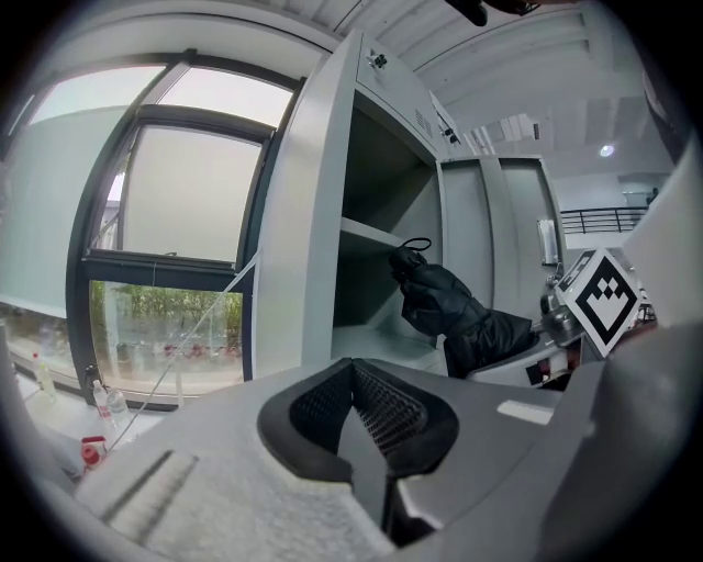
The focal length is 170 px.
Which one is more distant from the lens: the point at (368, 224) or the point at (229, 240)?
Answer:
the point at (229, 240)
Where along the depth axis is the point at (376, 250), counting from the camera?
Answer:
around 15.0 inches
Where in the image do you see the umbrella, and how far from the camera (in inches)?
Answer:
(450, 310), 6.5 inches
